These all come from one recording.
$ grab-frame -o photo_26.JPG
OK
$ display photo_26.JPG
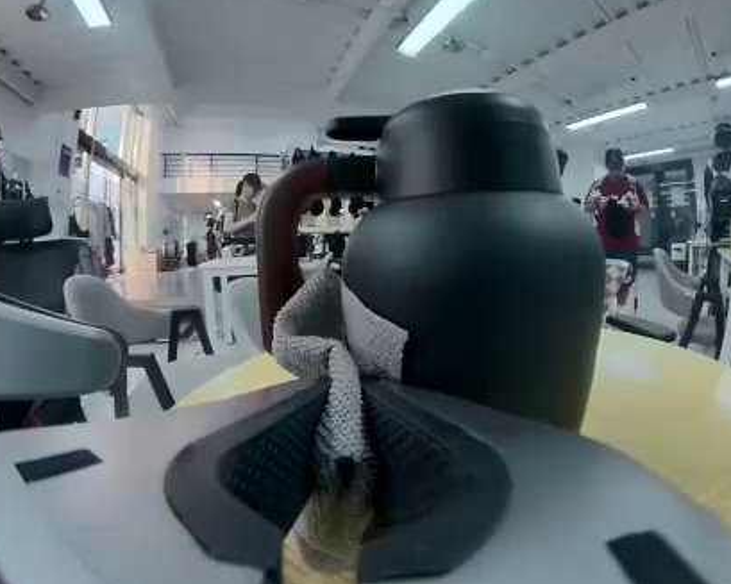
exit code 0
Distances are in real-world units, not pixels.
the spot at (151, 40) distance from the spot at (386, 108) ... 3.14 m
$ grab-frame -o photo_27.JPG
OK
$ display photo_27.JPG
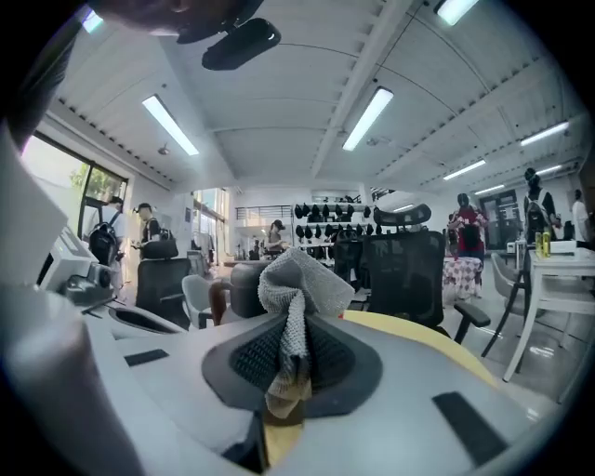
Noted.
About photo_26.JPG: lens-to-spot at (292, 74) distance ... 2.45 m
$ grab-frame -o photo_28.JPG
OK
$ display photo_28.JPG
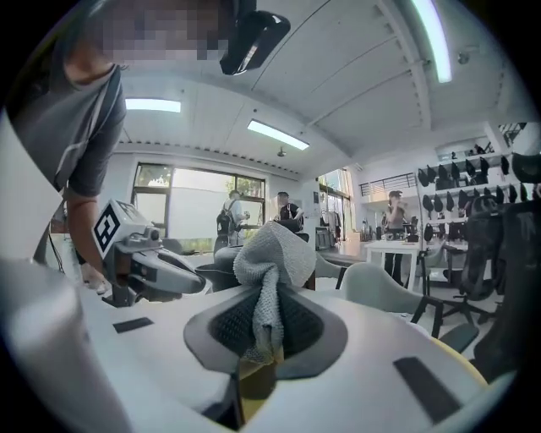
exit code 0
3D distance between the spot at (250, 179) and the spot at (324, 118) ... 2.52 m
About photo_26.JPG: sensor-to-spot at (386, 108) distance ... 3.41 m
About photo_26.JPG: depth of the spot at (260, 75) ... 2.39 m
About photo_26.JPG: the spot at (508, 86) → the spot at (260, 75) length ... 3.15 m
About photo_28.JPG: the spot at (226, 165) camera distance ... 3.09 m
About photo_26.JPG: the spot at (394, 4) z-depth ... 1.36 m
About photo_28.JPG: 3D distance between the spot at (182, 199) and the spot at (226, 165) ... 1.43 m
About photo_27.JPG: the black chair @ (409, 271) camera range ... 0.71 m
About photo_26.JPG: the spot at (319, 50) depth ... 2.09 m
